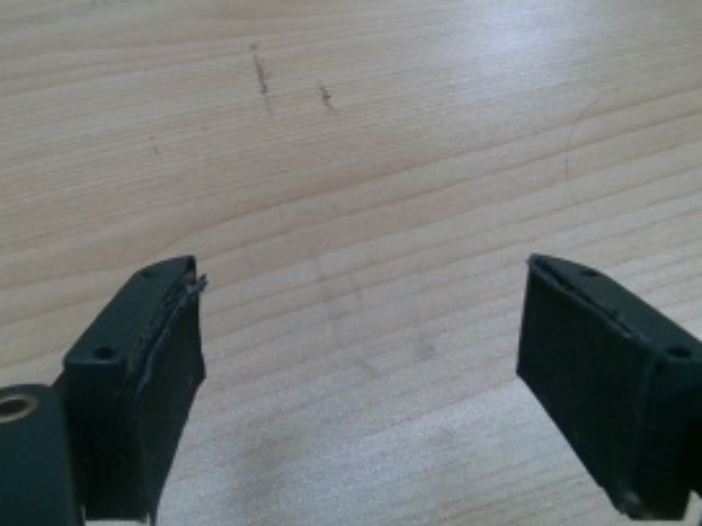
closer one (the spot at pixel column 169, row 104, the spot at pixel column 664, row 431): the spot at pixel column 664, row 431
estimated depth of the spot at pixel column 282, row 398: 6 in
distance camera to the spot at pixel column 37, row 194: 7 in
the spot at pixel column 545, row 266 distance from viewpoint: 4 in
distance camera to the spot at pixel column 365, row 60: 8 in
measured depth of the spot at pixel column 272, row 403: 6 in
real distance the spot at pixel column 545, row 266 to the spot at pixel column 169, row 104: 6 in
